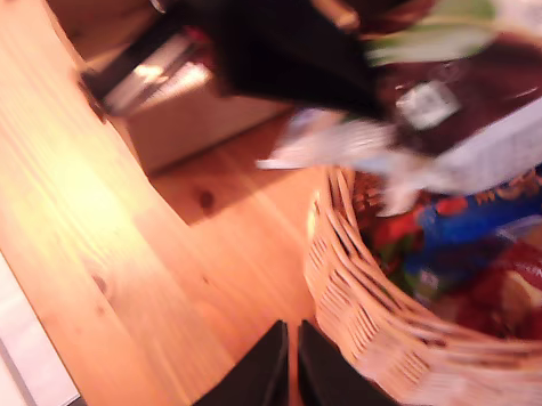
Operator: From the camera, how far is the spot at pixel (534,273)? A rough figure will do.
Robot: approximately 27 centimetres
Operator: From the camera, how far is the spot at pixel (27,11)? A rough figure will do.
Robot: approximately 54 centimetres
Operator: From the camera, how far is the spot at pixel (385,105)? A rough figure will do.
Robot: approximately 17 centimetres
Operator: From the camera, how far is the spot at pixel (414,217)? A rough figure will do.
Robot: approximately 26 centimetres
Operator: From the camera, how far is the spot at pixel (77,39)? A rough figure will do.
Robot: approximately 50 centimetres
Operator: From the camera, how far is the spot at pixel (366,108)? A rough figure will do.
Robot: approximately 17 centimetres
